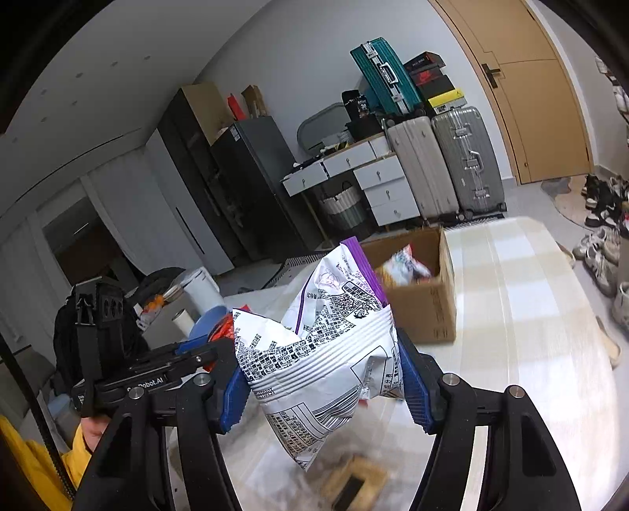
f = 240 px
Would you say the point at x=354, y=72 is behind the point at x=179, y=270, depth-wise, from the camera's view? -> nope
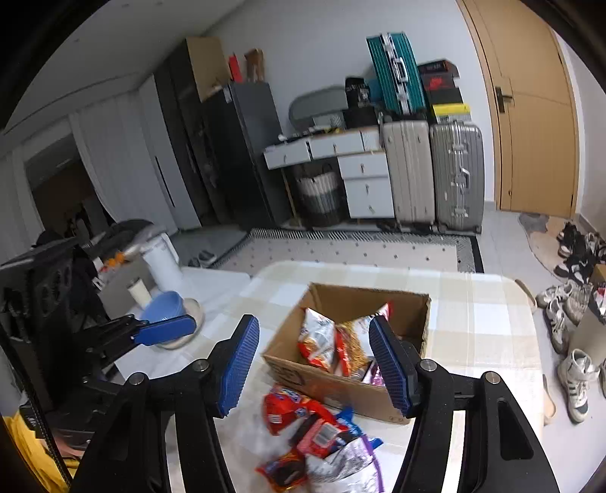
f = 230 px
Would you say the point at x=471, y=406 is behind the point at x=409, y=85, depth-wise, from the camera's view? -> nope
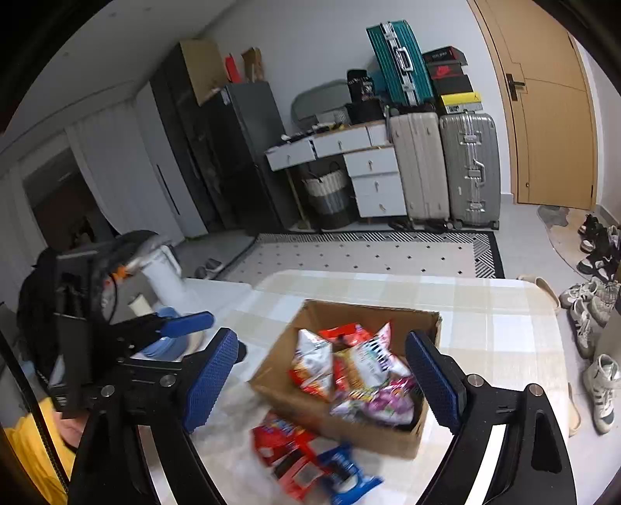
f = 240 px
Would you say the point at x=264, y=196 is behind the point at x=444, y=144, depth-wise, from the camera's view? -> yep
